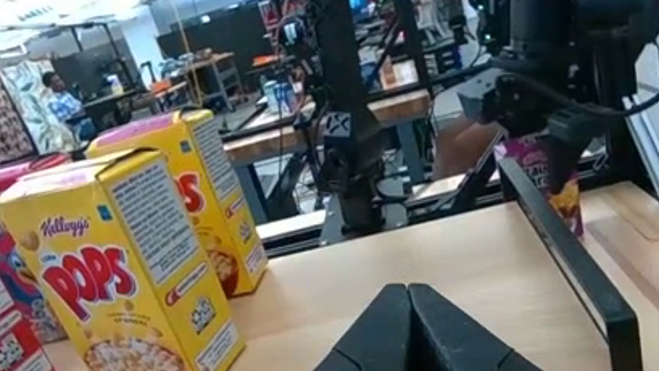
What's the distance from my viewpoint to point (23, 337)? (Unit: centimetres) 30.3
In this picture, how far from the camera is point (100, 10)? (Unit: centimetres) 480.1
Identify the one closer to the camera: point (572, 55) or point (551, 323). point (551, 323)
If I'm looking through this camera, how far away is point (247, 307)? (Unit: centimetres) 34.4
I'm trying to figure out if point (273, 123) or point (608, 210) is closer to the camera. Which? point (608, 210)
